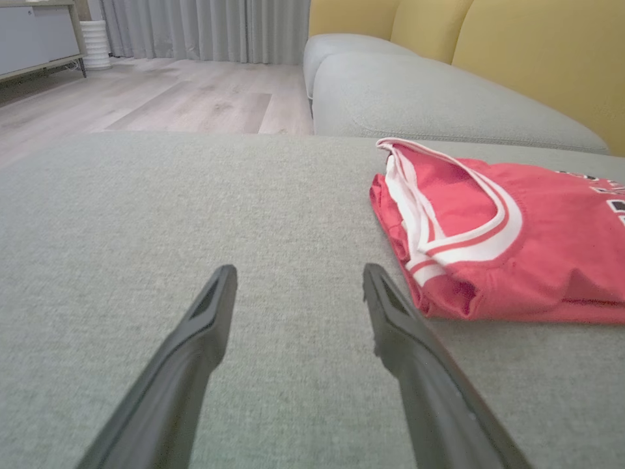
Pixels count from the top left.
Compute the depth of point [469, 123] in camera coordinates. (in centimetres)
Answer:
The distance between the lens and point [469, 123] is 62.6 cm.
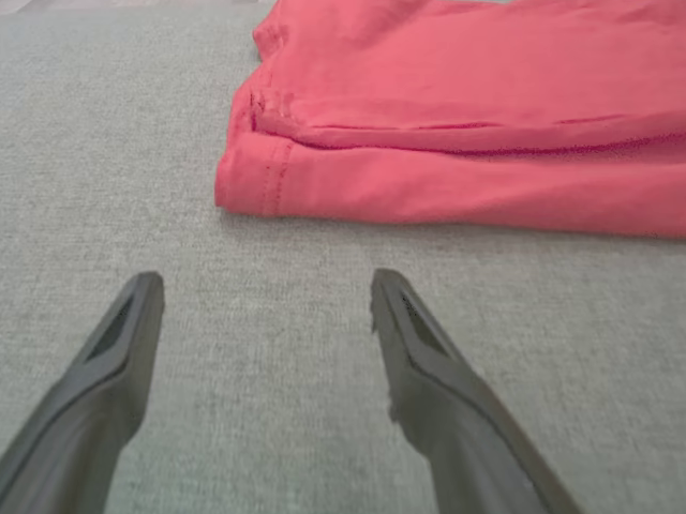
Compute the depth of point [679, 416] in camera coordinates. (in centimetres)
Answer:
The distance between the lens and point [679, 416] is 14.4 cm.
